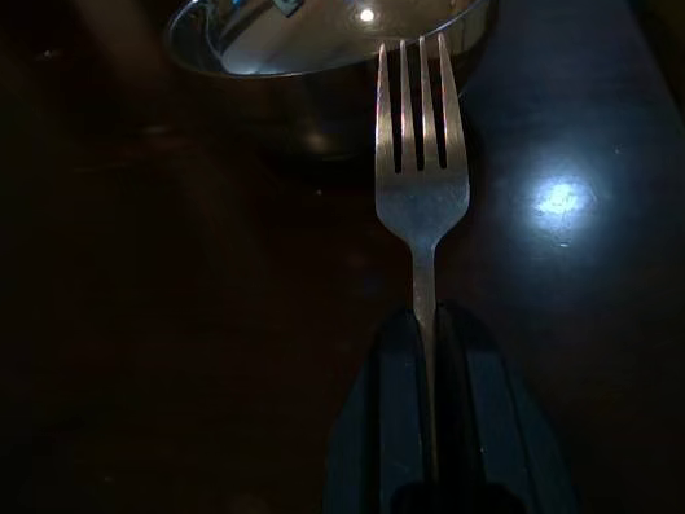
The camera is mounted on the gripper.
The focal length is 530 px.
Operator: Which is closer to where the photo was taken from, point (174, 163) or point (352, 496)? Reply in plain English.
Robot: I'd say point (352, 496).
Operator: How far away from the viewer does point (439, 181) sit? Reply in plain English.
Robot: Close to 13.0 cm.
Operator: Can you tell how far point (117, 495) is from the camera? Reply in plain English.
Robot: That's 16.1 cm.
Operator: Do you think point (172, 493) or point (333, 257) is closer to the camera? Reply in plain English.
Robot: Point (172, 493) is nearer the lens.
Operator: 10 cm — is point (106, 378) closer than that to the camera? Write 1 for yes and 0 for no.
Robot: 0
